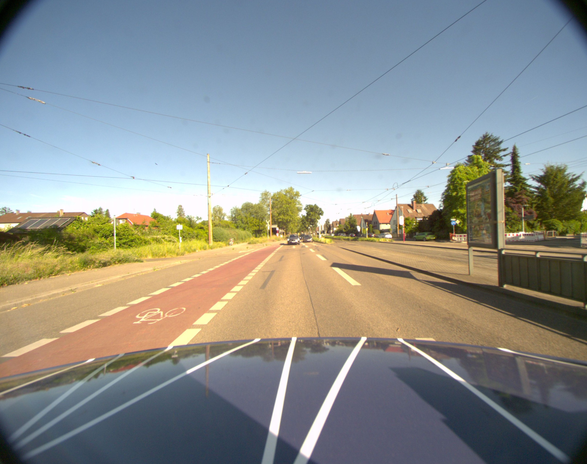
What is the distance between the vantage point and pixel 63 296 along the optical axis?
5.95 metres

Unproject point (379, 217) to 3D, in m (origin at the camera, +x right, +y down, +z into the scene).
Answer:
(30.72, -6.08, 74.72)

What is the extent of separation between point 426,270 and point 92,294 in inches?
452

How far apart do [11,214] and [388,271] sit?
115 meters

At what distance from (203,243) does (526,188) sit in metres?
47.0

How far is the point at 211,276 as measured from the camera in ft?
28.1

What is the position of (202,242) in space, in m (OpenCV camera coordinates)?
(-10.07, 0.95, 22.43)

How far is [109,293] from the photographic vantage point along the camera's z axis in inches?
255

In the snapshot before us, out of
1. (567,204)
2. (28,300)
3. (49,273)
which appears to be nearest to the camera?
(28,300)

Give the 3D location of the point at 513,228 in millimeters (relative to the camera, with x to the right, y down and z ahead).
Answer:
(29778, -771, 28042)

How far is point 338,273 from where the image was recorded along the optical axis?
27.7 feet

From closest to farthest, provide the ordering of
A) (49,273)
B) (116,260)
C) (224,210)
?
(49,273), (116,260), (224,210)

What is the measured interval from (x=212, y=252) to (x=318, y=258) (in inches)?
416

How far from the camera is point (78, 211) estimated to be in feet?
231

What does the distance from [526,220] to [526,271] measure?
41564 millimetres

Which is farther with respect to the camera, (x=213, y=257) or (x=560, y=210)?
(x=560, y=210)

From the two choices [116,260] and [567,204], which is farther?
[567,204]

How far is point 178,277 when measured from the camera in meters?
8.46

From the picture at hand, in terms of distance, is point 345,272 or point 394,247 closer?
point 345,272

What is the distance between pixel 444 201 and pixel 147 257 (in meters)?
38.2

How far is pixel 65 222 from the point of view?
863 inches

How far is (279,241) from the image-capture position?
41.0 m

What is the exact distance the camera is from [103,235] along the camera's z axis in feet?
51.9
